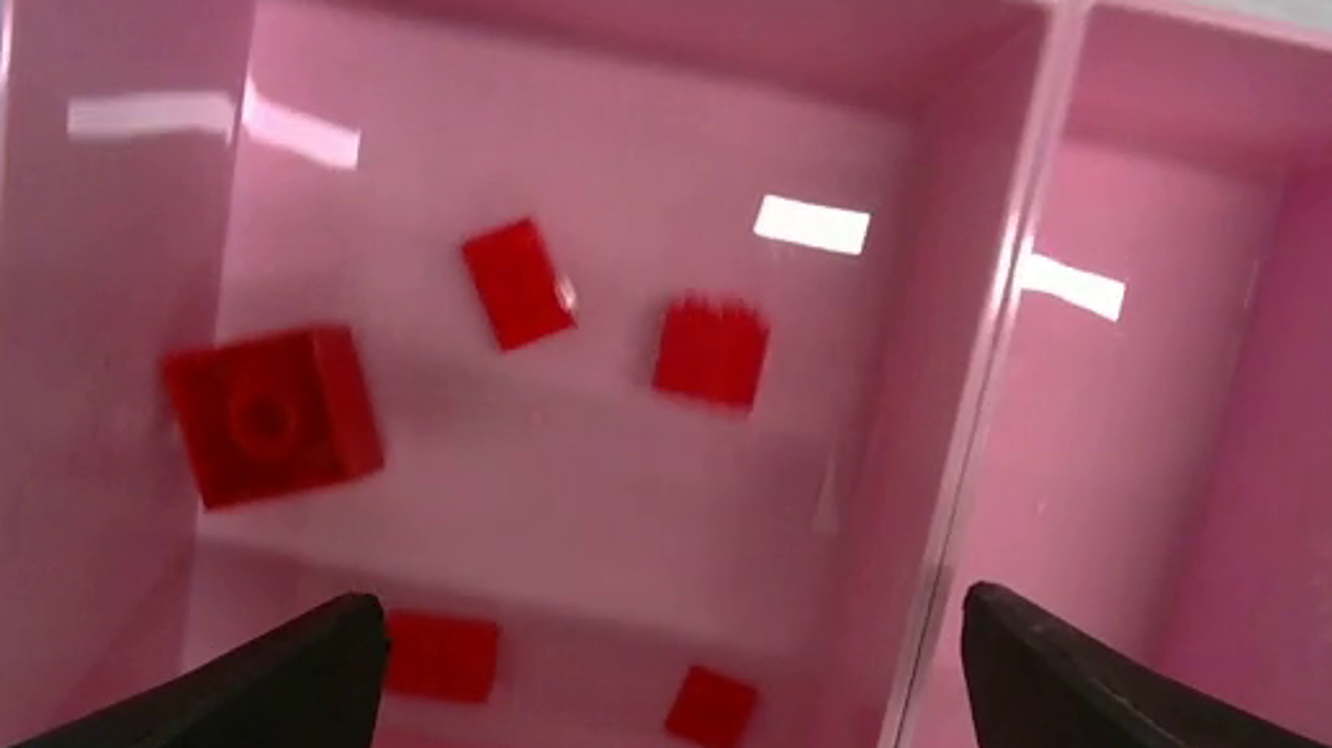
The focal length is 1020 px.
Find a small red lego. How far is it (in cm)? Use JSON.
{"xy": [276, 415], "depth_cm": 19.7}
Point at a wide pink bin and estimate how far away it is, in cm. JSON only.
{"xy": [281, 75], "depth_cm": 20.7}
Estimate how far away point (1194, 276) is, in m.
0.214
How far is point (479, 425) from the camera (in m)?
0.219
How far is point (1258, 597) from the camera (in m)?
0.190
